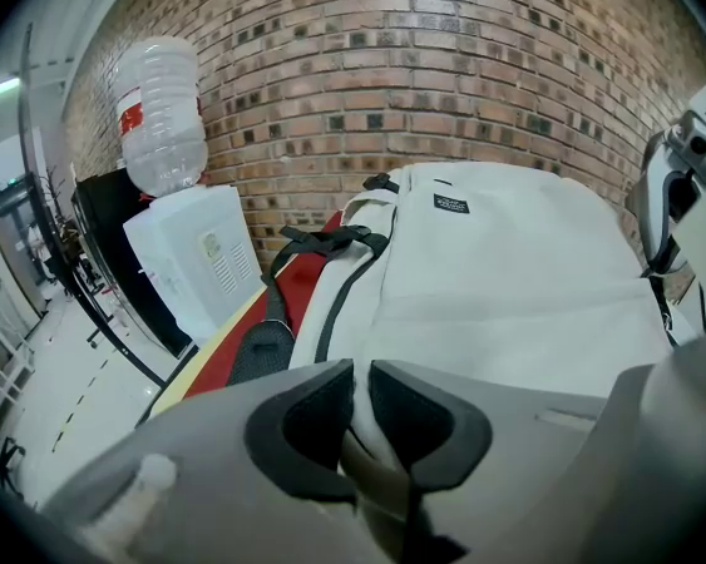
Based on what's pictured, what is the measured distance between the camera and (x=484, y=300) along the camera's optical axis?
0.449 feet

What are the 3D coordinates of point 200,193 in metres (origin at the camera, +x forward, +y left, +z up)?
(0.416, 0.431, 0.239)

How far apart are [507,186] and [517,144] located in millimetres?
379

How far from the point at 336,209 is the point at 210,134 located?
0.589 meters

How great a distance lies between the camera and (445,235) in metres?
0.175

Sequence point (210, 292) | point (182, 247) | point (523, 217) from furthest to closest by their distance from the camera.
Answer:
point (210, 292) > point (182, 247) > point (523, 217)

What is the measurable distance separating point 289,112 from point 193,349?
4.342 ft

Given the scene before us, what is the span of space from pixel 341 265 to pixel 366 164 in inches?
18.38

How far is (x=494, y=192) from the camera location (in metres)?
0.216

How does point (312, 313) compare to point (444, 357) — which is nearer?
point (444, 357)

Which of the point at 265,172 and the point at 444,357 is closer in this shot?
the point at 444,357

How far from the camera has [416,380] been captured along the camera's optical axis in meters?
0.083

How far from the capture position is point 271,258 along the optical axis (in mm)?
834

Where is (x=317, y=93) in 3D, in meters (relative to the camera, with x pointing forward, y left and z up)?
(0.388, 0.106, 0.534)

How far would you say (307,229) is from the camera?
0.698m

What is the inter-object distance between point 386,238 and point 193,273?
523 mm

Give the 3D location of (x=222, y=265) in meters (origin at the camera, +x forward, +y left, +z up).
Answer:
(0.527, 0.407, 0.047)

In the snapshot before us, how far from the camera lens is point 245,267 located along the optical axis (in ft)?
2.061

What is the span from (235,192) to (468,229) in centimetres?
63.7

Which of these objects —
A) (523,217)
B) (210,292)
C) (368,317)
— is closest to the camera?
(368,317)

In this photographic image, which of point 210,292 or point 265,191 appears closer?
point 210,292

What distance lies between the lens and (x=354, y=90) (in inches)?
14.66

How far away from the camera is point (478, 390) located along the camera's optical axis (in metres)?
0.063
